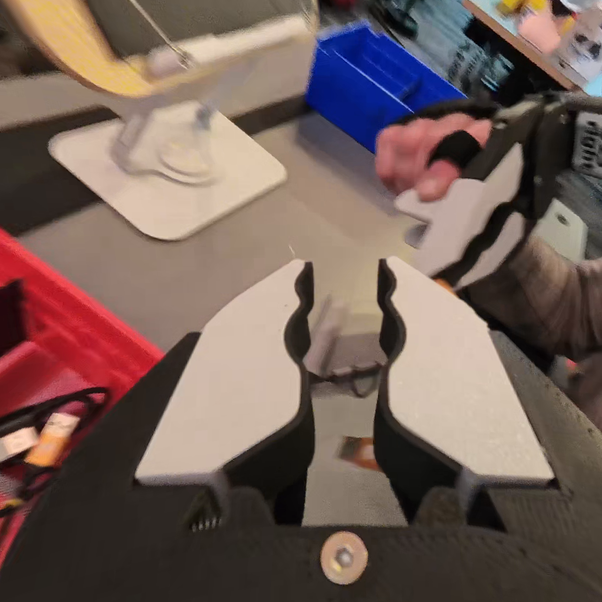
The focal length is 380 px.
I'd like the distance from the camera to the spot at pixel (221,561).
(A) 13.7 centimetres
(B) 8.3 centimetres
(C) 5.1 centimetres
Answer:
(C) 5.1 centimetres
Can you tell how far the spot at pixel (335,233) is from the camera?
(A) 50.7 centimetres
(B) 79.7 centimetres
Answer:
(A) 50.7 centimetres
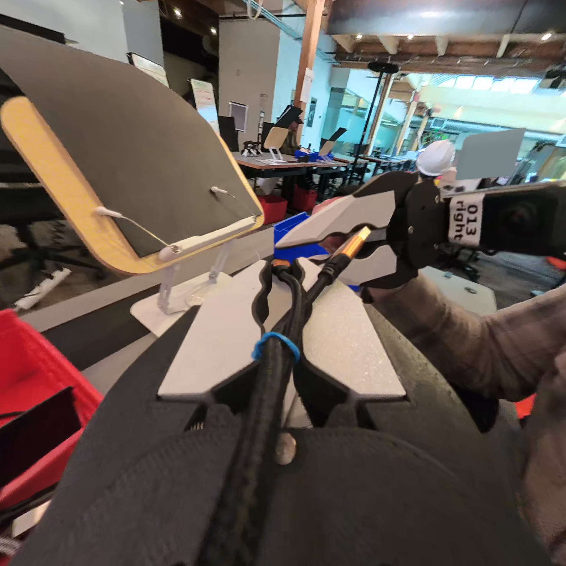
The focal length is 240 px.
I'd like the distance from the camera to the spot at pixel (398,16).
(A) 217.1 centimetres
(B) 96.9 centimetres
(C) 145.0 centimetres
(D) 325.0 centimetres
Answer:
(D) 325.0 centimetres
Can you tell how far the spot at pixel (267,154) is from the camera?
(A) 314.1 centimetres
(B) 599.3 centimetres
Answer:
(A) 314.1 centimetres
